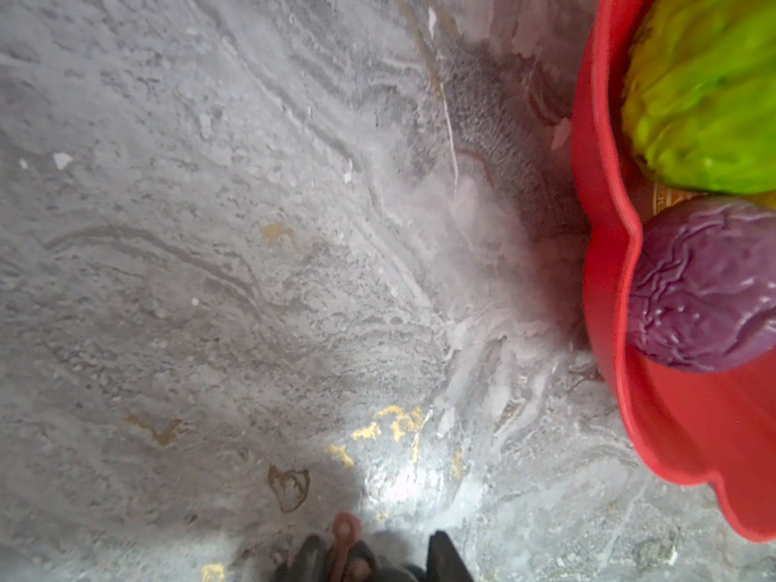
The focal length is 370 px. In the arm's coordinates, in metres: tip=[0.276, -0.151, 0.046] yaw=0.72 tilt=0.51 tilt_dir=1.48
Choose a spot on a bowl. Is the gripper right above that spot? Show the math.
Bowl: at (756, 429)
Spot straight below the gripper: (332, 489)
Gap right in the image: about 0.189 m
Gap up in the image: about 0.006 m
Image right, in the arm's axes = (cos(yaw), sin(yaw)) = (cos(0.72), sin(0.72)) = (0.752, 0.659)
Image up, in the arm's axes = (-sin(yaw), cos(yaw)) = (-0.659, 0.752)
Move = gap right * image right + gap up * image up = 0.189 * (0.752, 0.659) + 0.006 * (-0.659, 0.752) = (0.138, 0.129) m
Target = tip + move = (0.276, -0.151) + (0.138, 0.129) = (0.414, -0.022) m
Length of the move = sqrt(0.138^2 + 0.129^2) = 0.189 m
Lined up (within 0.02 m)? 0.189 >= 0.02, so no
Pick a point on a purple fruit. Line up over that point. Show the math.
Purple fruit: at (727, 277)
Spot straight below the gripper: (332, 489)
Gap right in the image: about 0.115 m
Gap up in the image: about 0.067 m
Image right, in the arm's axes = (cos(yaw), sin(yaw)) = (cos(0.72), sin(0.72)) = (0.752, 0.659)
Image up, in the arm's axes = (-sin(yaw), cos(yaw)) = (-0.659, 0.752)
Move = gap right * image right + gap up * image up = 0.115 * (0.752, 0.659) + 0.067 * (-0.659, 0.752) = (0.042, 0.126) m
Target = tip + move = (0.276, -0.151) + (0.042, 0.126) = (0.318, -0.025) m
Length of the move = sqrt(0.042^2 + 0.126^2) = 0.133 m
Lined up already (within 0.02 m)? 0.133 >= 0.02, so no
